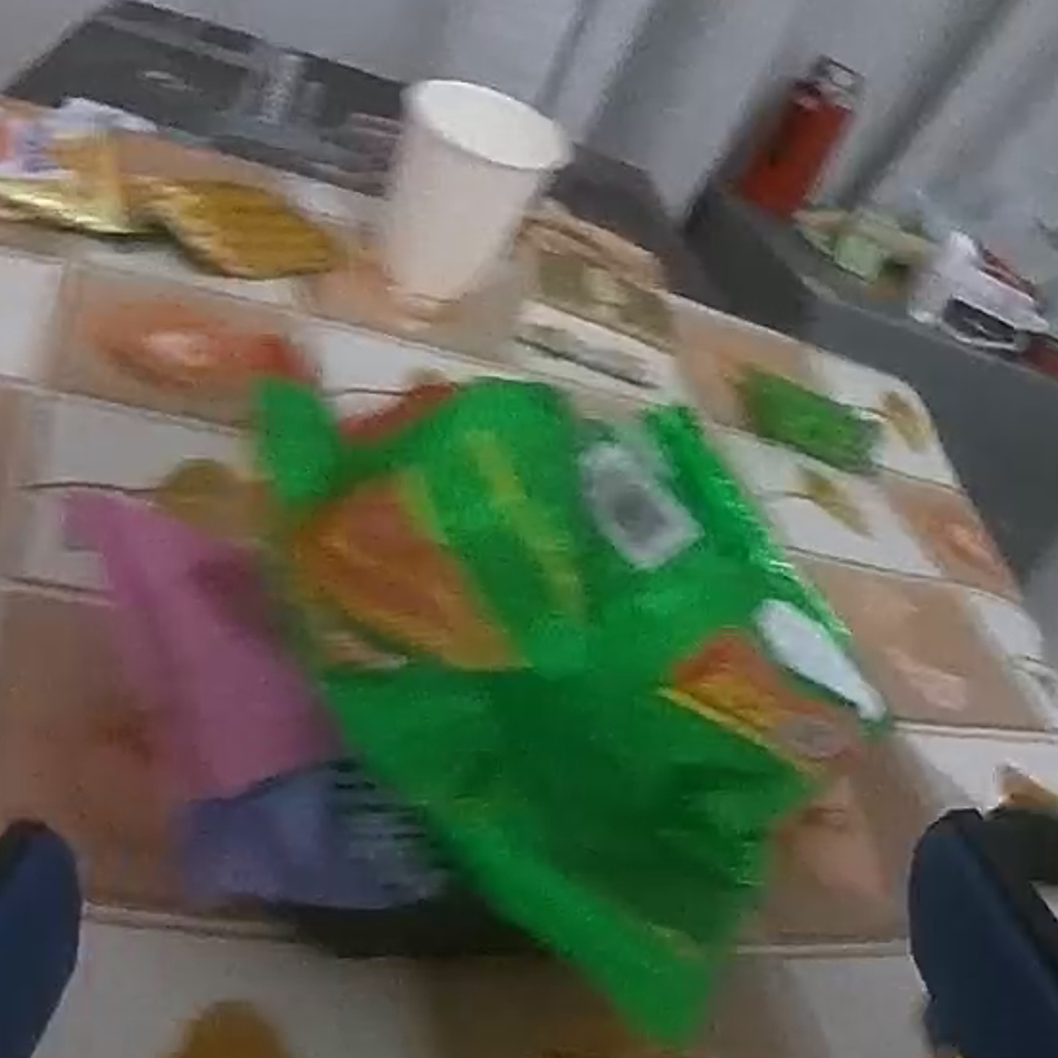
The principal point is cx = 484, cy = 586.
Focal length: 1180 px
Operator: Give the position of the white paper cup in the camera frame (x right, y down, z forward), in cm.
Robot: -1.3, -14.2, 51.2
